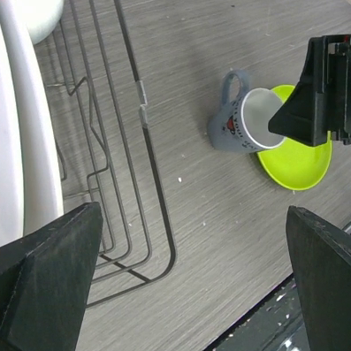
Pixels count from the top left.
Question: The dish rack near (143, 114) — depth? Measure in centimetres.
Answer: 43.9 cm.

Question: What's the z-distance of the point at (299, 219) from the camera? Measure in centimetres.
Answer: 12.8 cm.

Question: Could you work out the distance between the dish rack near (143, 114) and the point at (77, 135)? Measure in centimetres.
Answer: 7.9 cm.

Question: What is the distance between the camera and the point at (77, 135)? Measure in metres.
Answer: 0.406 m.

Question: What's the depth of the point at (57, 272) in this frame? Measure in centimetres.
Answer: 10.6 cm.

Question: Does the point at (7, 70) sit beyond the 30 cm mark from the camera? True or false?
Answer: False.

